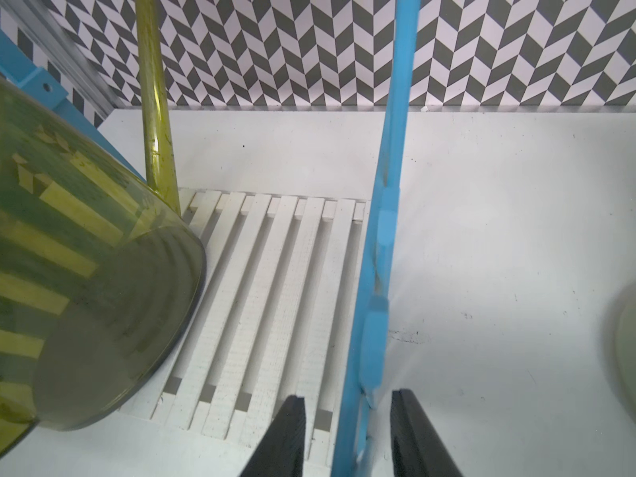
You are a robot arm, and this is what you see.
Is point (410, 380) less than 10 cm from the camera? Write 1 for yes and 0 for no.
0
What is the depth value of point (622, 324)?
roughly 20.5 cm
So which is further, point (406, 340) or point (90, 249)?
point (406, 340)
